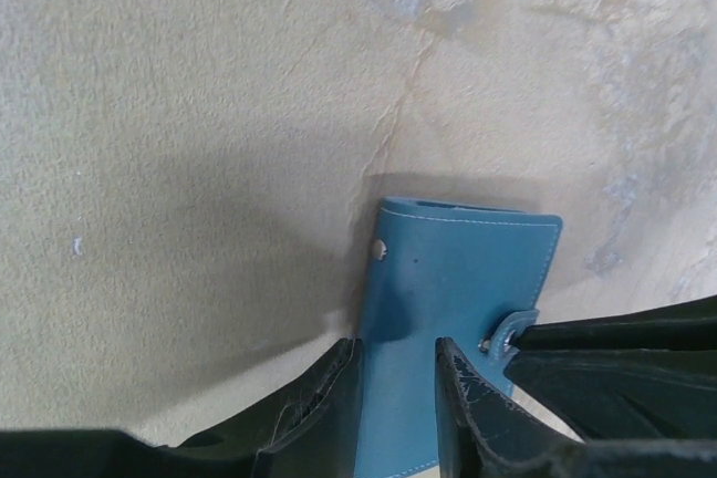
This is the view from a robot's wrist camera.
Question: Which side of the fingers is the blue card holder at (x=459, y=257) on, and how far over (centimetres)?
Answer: 2.0 centimetres to the right

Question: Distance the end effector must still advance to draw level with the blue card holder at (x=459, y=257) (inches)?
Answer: 1.3 inches

